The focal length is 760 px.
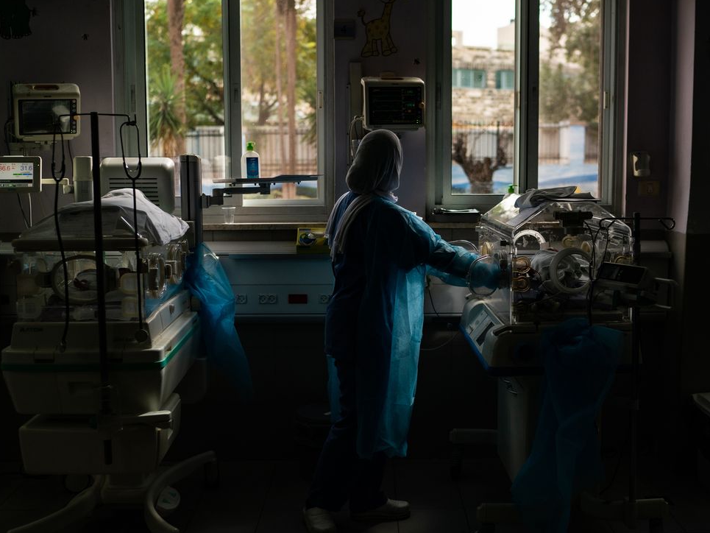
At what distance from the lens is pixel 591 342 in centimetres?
235

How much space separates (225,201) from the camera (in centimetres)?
360

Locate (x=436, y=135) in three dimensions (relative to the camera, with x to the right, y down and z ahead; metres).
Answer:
(0.39, -0.62, 3.56)

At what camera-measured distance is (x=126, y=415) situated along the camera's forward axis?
92.9 inches

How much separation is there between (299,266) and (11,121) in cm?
140

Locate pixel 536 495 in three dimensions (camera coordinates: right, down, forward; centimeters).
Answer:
(59, 74, 242)

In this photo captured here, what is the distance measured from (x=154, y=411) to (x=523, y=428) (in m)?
1.26

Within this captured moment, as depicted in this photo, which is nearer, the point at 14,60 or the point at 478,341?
the point at 478,341

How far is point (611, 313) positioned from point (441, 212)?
1101 millimetres

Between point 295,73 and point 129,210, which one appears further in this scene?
point 295,73

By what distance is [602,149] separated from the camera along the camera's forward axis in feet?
11.8

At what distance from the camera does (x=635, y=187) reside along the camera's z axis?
3.38 metres

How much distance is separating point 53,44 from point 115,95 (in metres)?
0.33

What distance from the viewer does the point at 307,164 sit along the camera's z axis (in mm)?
3697

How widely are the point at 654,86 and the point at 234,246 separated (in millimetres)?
2017

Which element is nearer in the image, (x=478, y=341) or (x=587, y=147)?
(x=478, y=341)

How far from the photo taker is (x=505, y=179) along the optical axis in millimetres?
3630

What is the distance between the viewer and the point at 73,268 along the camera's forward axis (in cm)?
259

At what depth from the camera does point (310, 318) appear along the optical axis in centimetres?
328

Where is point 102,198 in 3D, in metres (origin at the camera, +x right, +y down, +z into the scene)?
(-0.84, -0.23, 2.55)

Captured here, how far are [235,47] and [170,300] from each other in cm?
145
